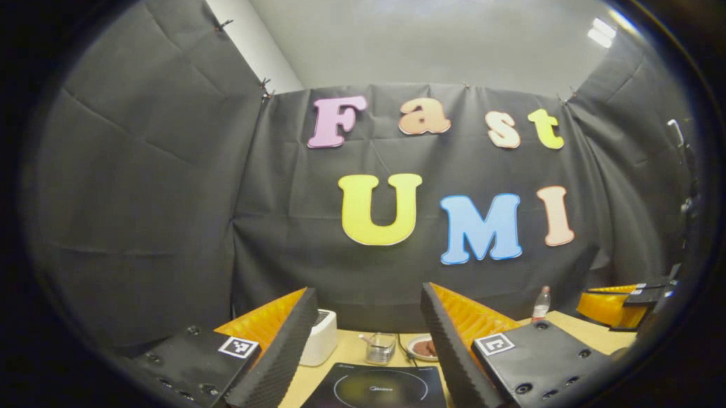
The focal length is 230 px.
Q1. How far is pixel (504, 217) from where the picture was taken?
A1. roughly 85.2 centimetres

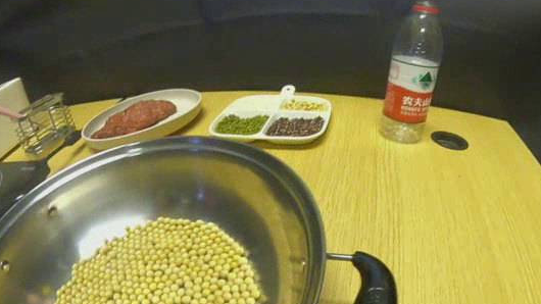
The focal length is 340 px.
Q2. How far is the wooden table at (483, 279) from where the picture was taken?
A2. roughly 20.3 centimetres

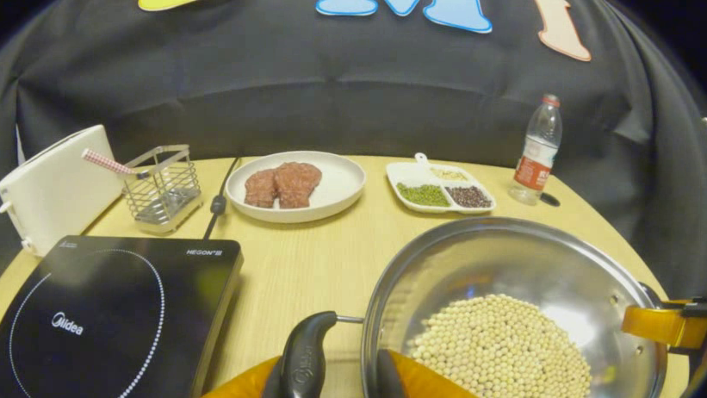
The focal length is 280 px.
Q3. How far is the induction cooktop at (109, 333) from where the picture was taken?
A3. roughly 12.1 centimetres

